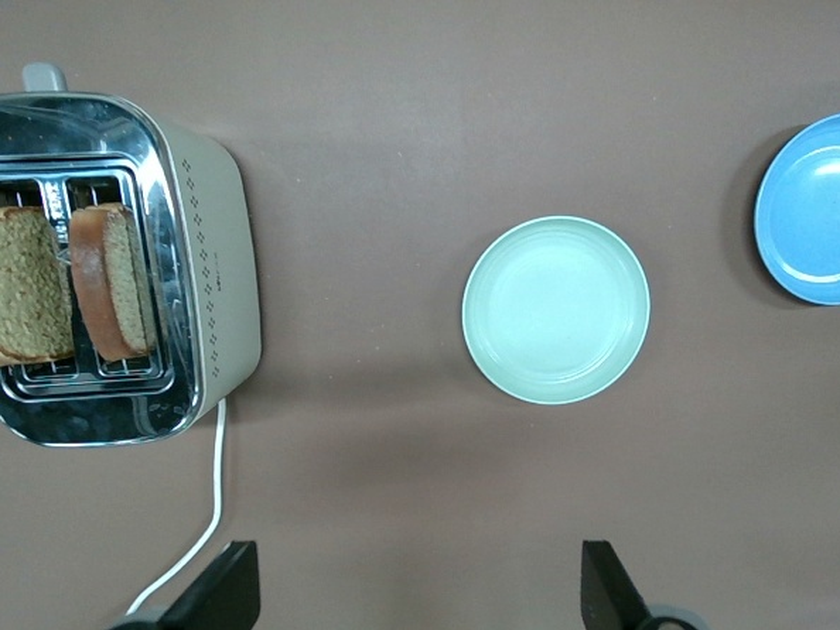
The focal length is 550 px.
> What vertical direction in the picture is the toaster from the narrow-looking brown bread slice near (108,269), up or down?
up
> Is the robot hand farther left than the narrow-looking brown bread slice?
no
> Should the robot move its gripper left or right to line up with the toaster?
left
